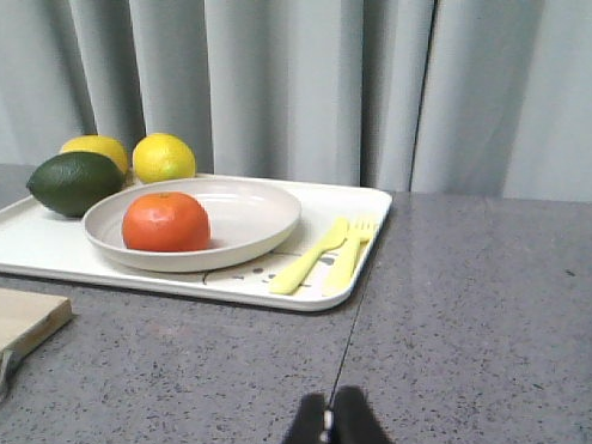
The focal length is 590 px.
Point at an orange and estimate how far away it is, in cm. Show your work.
Position in the image: (168, 220)
Endpoints: (122, 222), (208, 222)
Span in pixels = 208 - 122 = 86 px
Actual span ≈ 6.9 cm
Distance = focal length · actual span / span in pixels = 590 · 6.9 / 86 = 47.3 cm
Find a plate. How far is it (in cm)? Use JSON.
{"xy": [252, 214], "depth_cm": 63.0}
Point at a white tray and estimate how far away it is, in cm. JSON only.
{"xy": [18, 239], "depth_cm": 56.5}
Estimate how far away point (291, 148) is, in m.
0.730
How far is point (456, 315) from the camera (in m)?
0.451
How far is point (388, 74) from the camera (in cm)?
67.0
